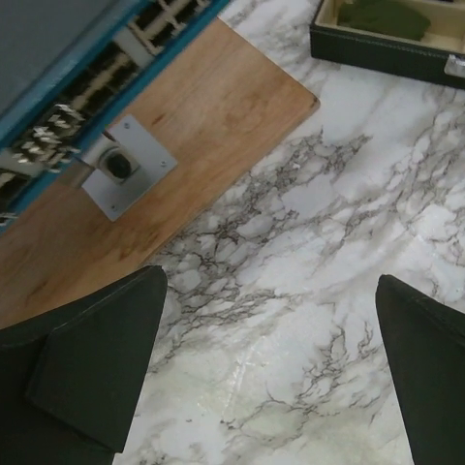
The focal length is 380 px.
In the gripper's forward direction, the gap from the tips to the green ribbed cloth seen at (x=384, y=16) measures 37.2 cm.
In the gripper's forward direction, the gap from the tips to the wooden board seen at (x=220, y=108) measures 32.5 cm.
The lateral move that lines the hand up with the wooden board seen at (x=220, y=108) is 6.2 cm to the left.
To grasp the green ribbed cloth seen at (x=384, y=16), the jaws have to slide right.
